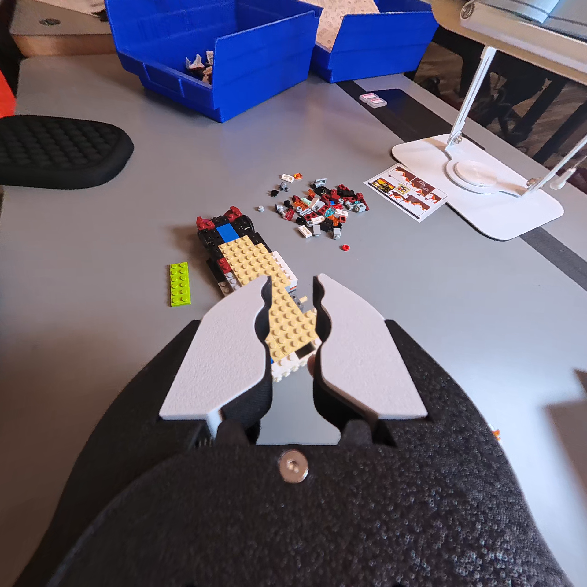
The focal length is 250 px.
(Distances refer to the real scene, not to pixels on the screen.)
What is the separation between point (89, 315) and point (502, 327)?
1.274ft

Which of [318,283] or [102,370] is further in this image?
[102,370]

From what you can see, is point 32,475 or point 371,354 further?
point 32,475

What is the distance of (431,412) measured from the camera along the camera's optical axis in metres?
0.063

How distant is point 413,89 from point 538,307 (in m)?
0.548

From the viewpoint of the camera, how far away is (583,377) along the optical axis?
22.6 centimetres

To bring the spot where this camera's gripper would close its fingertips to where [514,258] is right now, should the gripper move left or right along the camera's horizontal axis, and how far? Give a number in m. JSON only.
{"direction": "right", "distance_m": 0.269}

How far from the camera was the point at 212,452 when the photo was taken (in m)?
0.052

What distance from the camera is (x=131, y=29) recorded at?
391 millimetres

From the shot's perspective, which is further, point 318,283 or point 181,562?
point 318,283

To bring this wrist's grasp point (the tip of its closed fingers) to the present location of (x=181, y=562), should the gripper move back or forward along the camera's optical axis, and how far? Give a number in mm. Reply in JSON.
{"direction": "back", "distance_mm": 106}

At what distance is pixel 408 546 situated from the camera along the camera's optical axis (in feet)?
0.131

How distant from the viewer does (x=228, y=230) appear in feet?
0.839

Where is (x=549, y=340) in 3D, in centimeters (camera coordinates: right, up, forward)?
(25.4, -4.6, 24.4)

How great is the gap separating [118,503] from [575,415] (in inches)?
12.68

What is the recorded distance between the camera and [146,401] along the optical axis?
6.5 cm

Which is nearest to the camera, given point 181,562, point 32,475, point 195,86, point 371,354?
point 181,562

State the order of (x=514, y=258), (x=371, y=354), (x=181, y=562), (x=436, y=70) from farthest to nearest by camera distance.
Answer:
(x=436, y=70) > (x=514, y=258) > (x=371, y=354) > (x=181, y=562)

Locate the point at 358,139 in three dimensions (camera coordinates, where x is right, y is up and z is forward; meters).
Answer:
(0.108, 0.258, 0.413)

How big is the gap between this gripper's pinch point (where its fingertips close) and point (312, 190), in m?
0.232

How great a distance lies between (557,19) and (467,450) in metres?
0.381

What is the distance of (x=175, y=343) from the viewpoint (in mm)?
84

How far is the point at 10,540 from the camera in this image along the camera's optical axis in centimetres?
14.1

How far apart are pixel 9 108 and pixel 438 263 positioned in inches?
84.78

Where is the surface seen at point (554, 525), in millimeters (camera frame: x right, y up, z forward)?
(178, -158, 168)

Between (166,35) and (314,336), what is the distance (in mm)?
593

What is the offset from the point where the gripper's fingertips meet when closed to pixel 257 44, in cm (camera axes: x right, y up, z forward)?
(-5.3, 36.1, 22.1)
